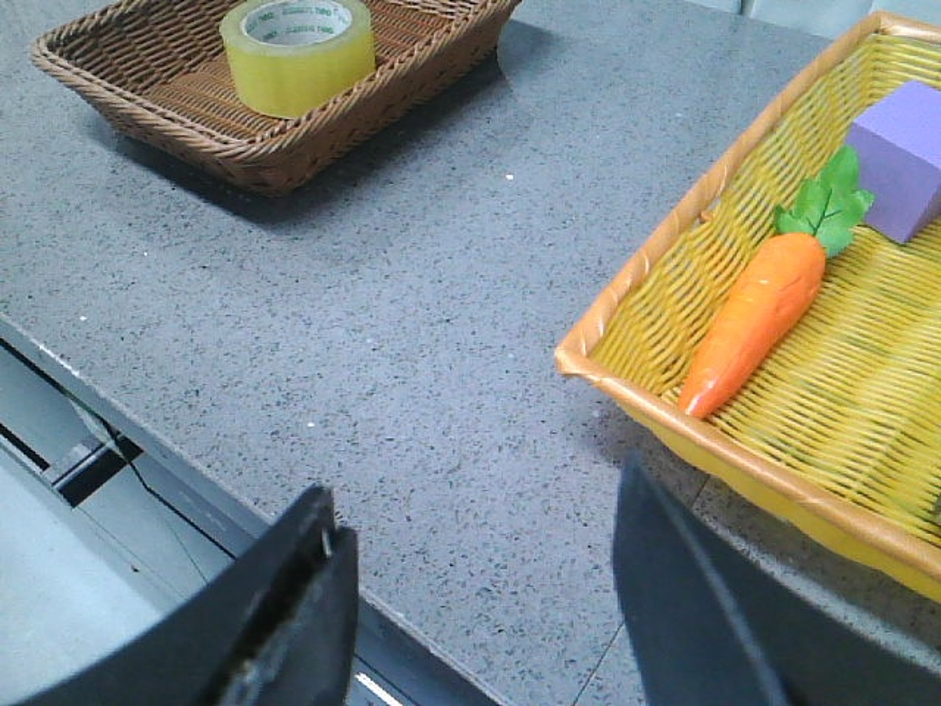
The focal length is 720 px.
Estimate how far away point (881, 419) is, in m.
0.357
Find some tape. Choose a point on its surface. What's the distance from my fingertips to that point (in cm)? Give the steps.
Where the fingertips would meet: at (484, 534), depth ≈ 11.7 cm
Tape: at (296, 52), depth ≈ 50.7 cm
Ahead = object depth − fingertip depth = 50.7 − 11.7 = 39.0 cm
Right of the fingertips ≈ -12.1 cm
Down from the fingertips ≈ -22.9 cm
Distance = √(ahead² + right² + down²) = √(39.0² + (-12.1)² + (-22.9)²) = 46.8 cm
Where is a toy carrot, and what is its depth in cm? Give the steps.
Location: (775, 287)
Edges: (746, 266), (809, 306)
Apparent size = √((809 − 746)² + (306 − 266)²) = 75 px
Physical size ≈ 3.8 cm
Distance = focal length × physical size / apparent size = 720 × 3.8 / 75 = 36.5 cm
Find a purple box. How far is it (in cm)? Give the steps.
Location: (897, 136)
Edges: (893, 93), (893, 239)
Apparent size = 239 − 93 = 146 px
Physical size ≈ 8.5 cm
Distance = focal length × physical size / apparent size = 720 × 8.5 / 146 = 41.9 cm
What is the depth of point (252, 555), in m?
0.090
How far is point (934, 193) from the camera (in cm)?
40.4
